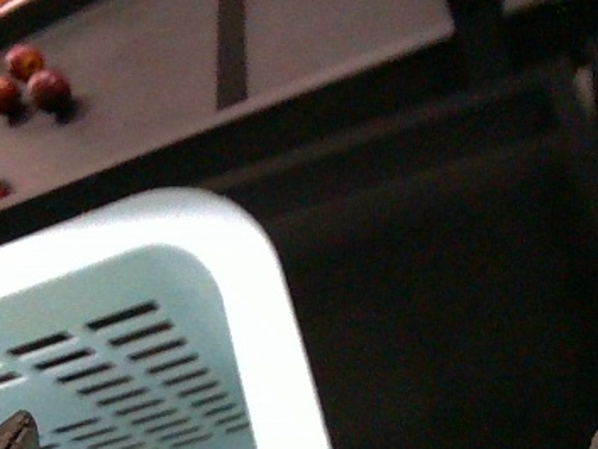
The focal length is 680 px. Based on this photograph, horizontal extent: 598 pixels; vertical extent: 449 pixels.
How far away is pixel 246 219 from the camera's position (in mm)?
178

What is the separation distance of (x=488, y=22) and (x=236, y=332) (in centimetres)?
57.3

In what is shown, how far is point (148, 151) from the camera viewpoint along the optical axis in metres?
0.854

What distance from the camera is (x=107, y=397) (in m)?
0.256

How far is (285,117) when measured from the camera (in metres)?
0.806

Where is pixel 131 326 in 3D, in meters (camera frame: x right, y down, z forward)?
(-0.054, 0.032, 0.211)

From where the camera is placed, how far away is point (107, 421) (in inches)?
11.03

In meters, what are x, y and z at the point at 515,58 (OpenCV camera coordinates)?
(0.225, -0.171, 0.734)

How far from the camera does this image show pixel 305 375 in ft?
0.524

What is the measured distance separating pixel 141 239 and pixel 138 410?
0.123m

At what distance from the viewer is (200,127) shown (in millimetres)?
834

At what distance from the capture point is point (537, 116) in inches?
26.71

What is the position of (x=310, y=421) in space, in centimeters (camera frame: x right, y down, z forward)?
(0.3, 4.6, 15.5)

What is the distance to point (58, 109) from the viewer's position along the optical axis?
3.793ft
